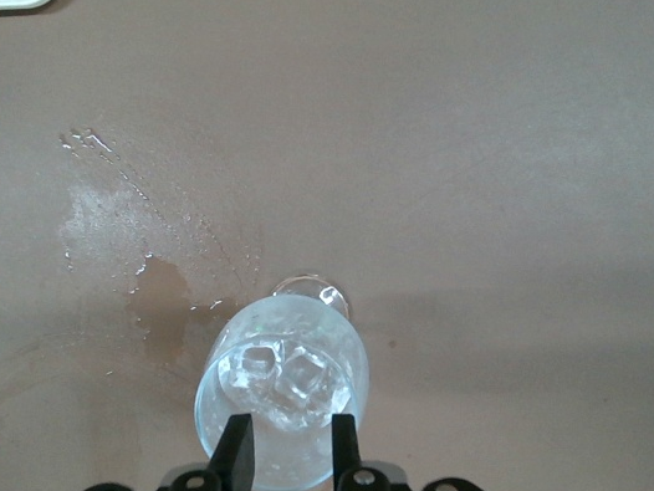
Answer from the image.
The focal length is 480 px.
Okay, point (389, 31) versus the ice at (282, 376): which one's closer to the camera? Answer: The ice at (282, 376)
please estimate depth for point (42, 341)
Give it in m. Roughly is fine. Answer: 0.38 m
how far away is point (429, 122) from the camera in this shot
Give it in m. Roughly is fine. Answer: 0.36 m
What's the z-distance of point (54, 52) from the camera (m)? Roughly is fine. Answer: 0.37 m
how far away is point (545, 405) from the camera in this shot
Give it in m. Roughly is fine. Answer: 0.37 m
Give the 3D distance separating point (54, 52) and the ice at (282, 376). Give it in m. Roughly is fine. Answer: 0.33 m
